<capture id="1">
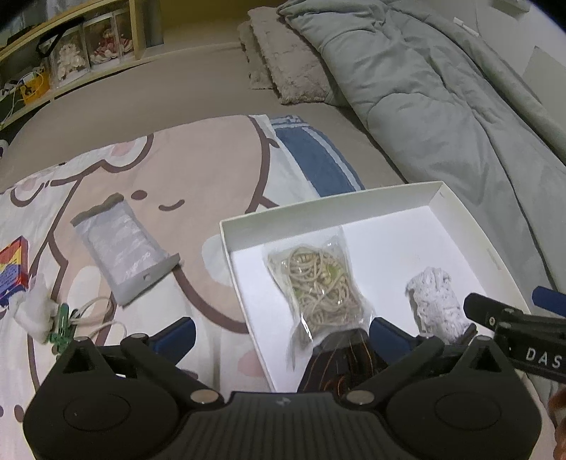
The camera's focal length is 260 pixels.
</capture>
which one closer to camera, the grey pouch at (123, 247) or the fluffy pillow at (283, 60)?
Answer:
the grey pouch
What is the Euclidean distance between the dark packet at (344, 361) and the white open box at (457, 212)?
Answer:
about 276 mm
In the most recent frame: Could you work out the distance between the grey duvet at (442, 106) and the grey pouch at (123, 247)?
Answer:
about 529 mm
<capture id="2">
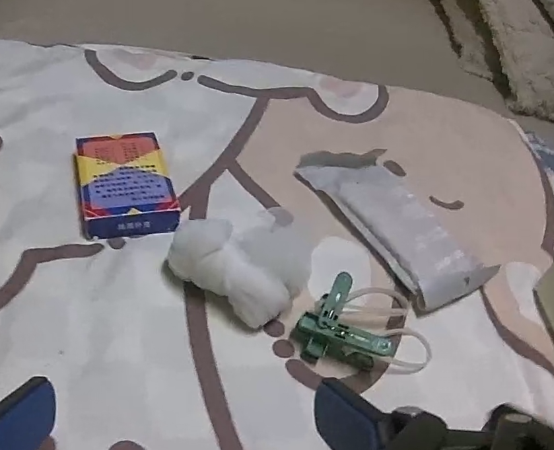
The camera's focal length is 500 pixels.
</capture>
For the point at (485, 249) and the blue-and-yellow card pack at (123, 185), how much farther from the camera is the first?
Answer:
about 69 mm
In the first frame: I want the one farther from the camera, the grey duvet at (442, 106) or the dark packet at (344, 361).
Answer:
the grey duvet
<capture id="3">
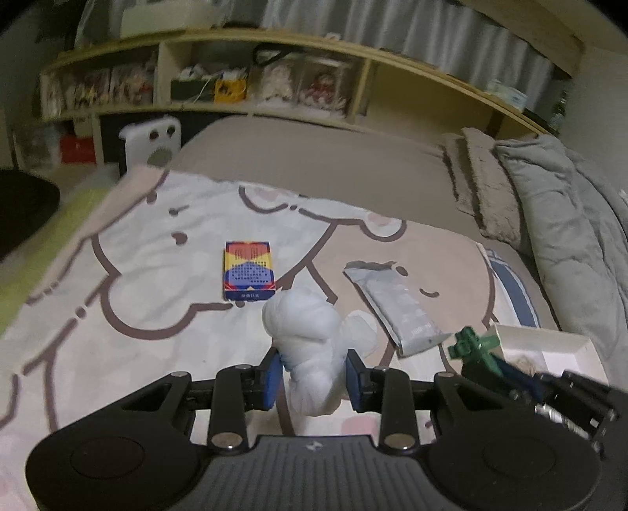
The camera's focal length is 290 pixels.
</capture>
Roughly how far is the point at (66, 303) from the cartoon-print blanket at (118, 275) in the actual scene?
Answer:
about 78 mm
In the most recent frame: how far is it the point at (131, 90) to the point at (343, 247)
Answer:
about 1088 mm
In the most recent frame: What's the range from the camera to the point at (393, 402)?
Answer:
about 80 mm
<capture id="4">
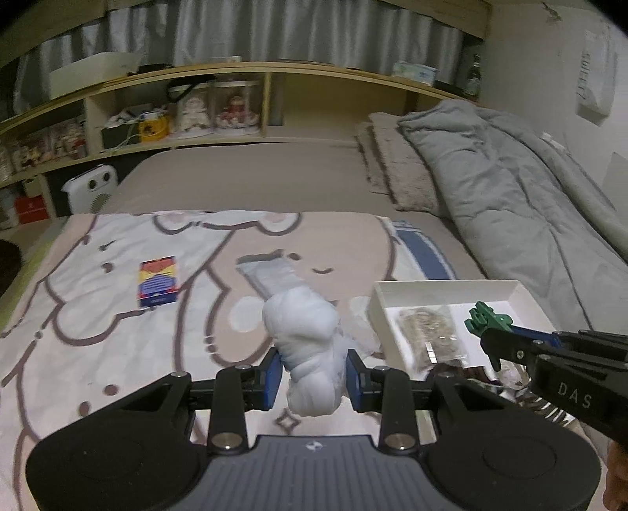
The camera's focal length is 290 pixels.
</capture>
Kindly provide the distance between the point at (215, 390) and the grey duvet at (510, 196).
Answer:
about 728 mm
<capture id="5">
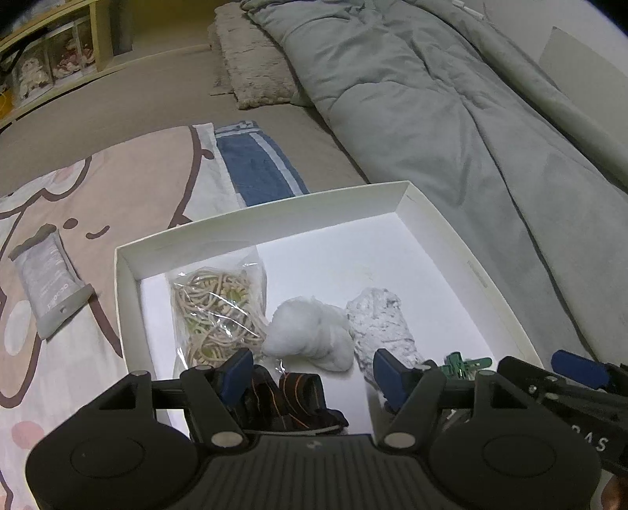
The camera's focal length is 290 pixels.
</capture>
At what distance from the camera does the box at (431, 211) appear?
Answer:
about 297 mm
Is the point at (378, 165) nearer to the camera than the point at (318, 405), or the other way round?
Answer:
the point at (318, 405)
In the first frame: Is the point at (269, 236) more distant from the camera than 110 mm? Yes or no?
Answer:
yes
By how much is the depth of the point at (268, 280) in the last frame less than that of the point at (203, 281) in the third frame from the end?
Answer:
71 mm
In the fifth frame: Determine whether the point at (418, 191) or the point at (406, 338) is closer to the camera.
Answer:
the point at (406, 338)
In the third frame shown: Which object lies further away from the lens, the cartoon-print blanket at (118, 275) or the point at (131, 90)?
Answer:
the point at (131, 90)
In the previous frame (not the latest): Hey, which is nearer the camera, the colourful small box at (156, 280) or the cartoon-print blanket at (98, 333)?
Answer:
the cartoon-print blanket
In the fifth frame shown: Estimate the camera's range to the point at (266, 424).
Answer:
about 166 mm
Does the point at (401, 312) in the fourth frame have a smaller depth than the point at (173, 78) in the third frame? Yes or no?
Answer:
yes
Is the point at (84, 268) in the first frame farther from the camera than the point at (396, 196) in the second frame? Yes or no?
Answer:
no
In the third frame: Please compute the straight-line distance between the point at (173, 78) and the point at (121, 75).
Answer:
about 289 mm
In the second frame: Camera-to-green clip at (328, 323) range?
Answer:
about 261 mm
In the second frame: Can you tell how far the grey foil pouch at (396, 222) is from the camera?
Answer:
about 345 mm
